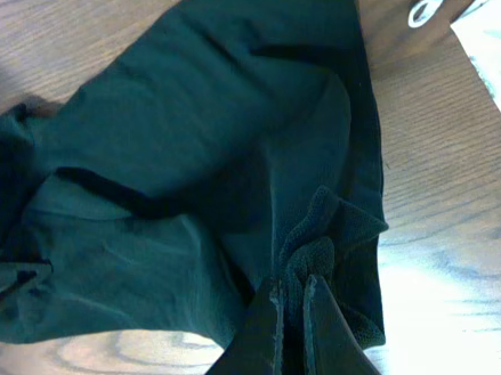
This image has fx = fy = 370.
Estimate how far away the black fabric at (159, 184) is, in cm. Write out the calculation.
Actual size ≈ 33.4 cm
Edges: (159, 19), (159, 328)
Size in the image = 328 − 19 = 309 px
Depth = focal length × actual size / size in the image = 370 × 33.4 / 309 = 40.0 cm
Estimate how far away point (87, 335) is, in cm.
46.9
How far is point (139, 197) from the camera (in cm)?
40.6
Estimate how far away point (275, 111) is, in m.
0.357
